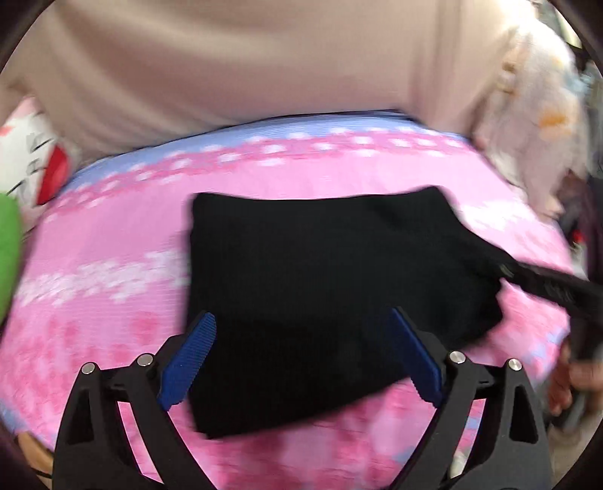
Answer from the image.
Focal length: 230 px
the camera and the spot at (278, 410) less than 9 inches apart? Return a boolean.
true
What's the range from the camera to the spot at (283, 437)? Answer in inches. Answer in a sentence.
The spot at (283, 437) lies at roughly 5.0 inches from the camera.
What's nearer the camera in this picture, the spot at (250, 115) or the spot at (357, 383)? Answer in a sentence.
From the camera's viewpoint, the closer of the spot at (250, 115) and the spot at (357, 383) is the spot at (357, 383).
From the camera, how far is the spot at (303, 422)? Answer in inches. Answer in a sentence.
The z-distance from the camera to the spot at (303, 422) is 5.3 inches.
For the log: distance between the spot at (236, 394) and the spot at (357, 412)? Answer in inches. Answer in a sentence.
Taking depth into account, the spot at (236, 394) and the spot at (357, 412) are 3.6 inches apart.
